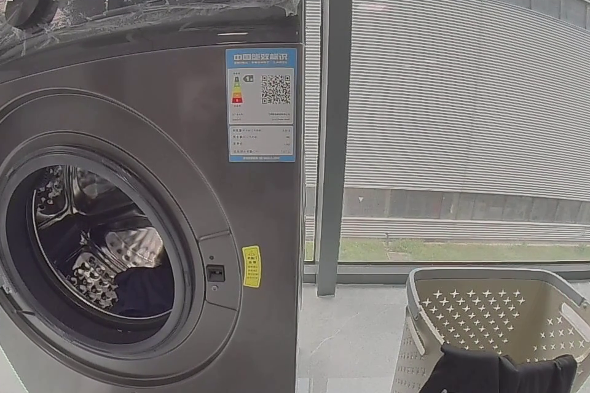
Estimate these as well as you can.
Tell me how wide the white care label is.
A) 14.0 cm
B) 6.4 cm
B
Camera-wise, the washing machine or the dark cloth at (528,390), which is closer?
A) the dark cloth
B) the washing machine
B
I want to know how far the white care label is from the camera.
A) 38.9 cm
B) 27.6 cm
B
